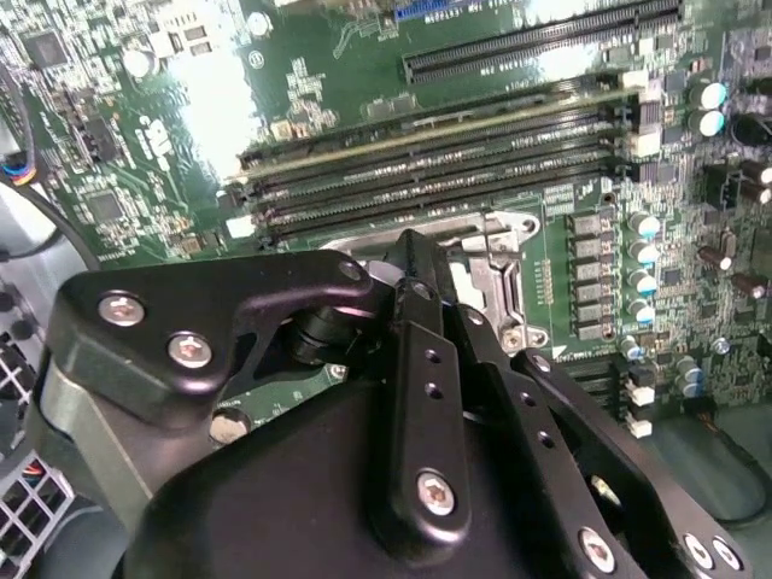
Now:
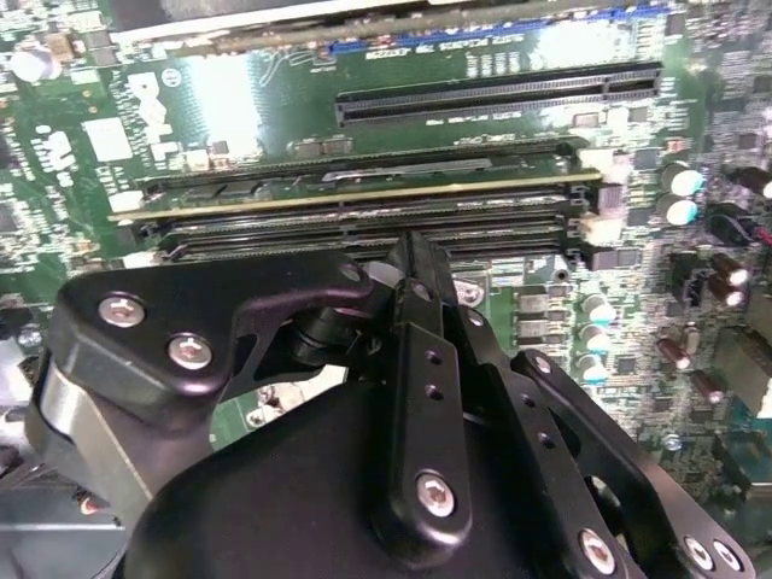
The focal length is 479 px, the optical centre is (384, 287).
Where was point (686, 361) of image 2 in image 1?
[728, 260]
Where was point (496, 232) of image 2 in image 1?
[548, 163]
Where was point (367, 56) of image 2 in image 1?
[426, 20]
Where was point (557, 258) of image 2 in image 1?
[603, 181]
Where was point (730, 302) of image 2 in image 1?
[762, 199]
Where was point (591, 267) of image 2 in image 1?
[637, 181]
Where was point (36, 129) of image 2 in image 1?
[140, 120]
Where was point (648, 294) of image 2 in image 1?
[686, 207]
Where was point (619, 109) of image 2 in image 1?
[648, 39]
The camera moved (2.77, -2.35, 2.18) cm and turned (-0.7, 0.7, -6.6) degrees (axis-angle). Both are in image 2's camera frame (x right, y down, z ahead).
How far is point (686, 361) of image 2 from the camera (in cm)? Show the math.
In image 1: (728, 260)
Lens distortion: small
With the camera's turn undone = (728, 260) rotated by (0.7, -0.7, 6.6) degrees = (720, 293)
Parallax in y = 293 − 361 = -68 px
Pixels from centre = 293 − 287 = 6 px
Depth = (focal length × move down − pixels from centre × move ahead) ÷ parallax = (479 × (-2.35) − 6 × 2.18) ÷ (-68) = (-1125.65 − 13.08) ÷ (-68) = -1138.73 ÷ (-68) = 16.7 cm
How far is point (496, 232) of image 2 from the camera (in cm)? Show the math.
In image 1: (548, 163)
Lens distortion: small
With the camera's turn undone = (548, 163) rotated by (0.7, -0.7, 6.6) degrees = (555, 177)
Parallax in x = 555 − 496 = 59 px
Pixels from centre = 555 − 384 = 171 px
Depth = (focal length × move right − pixels from centre × move ahead) ÷ parallax = (479 × 2.77 − 171 × 2.18) ÷ 59 = (1326.83 − 372.78) ÷ 59 = 954.05 ÷ 59 = 16.2 cm
